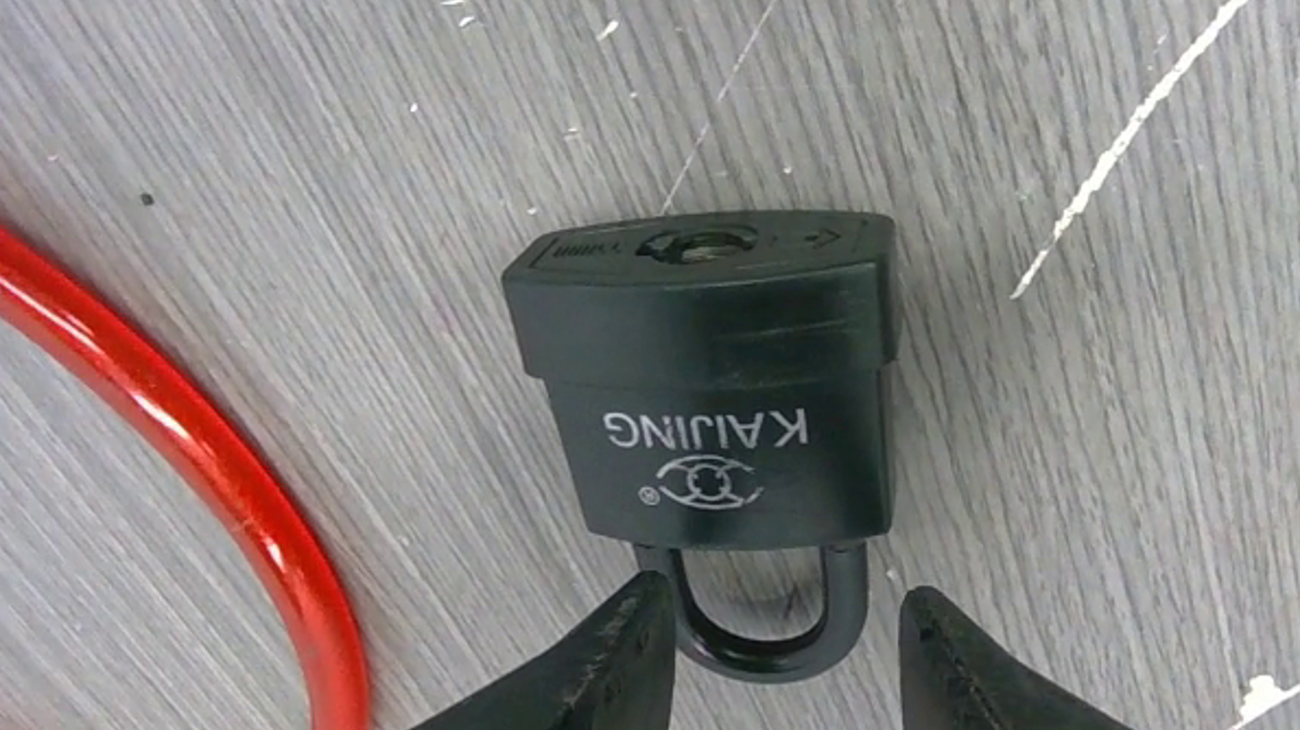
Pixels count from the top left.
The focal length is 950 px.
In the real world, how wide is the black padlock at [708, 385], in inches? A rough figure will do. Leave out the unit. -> 2
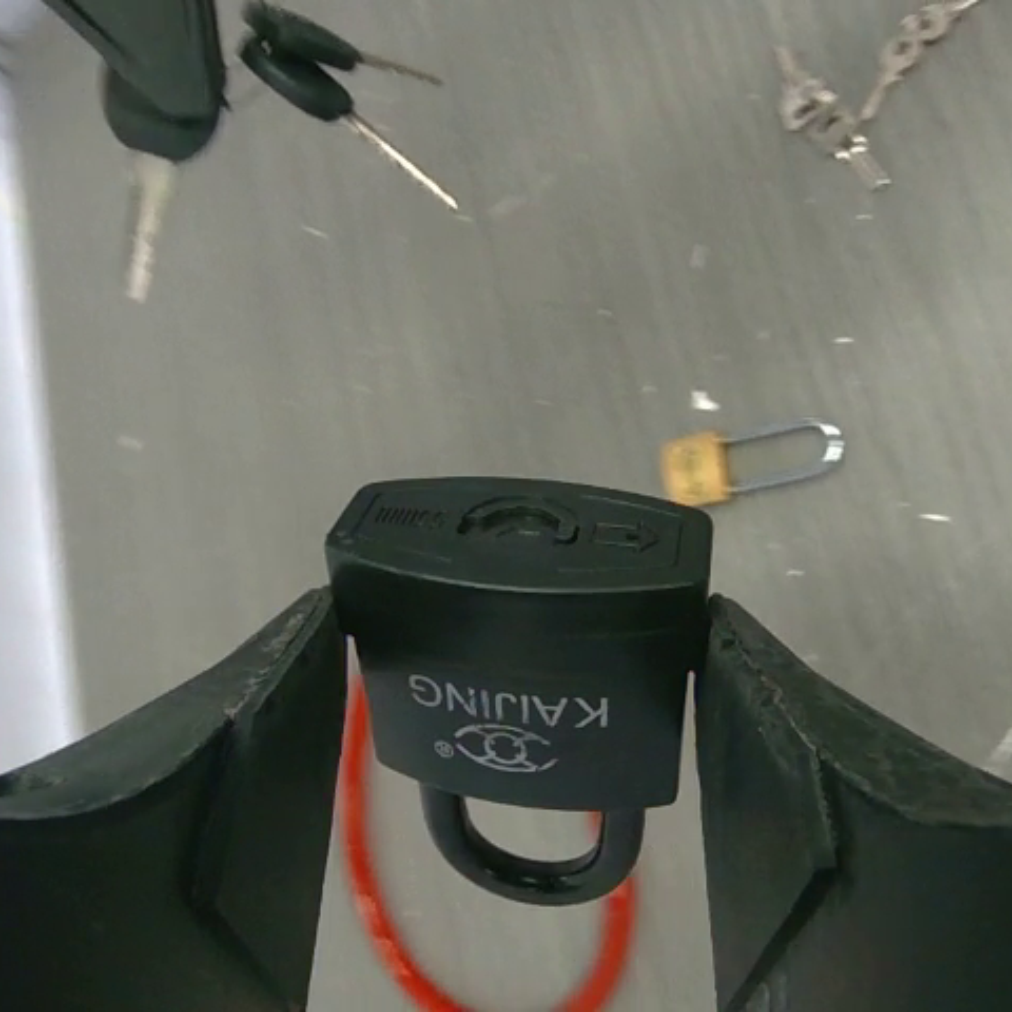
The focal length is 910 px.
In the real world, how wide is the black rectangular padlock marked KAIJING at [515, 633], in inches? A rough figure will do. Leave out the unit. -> 2
